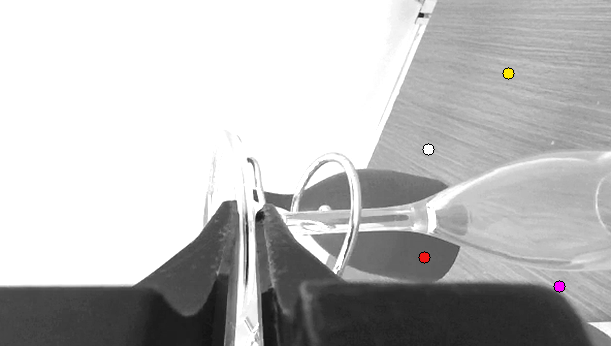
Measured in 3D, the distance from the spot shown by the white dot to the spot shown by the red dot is 13.2 in.
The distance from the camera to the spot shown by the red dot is 12.5 in.
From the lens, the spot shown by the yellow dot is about 21.6 in away.
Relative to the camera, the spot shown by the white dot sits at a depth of 24.7 in.
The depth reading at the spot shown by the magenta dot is 17.5 in.
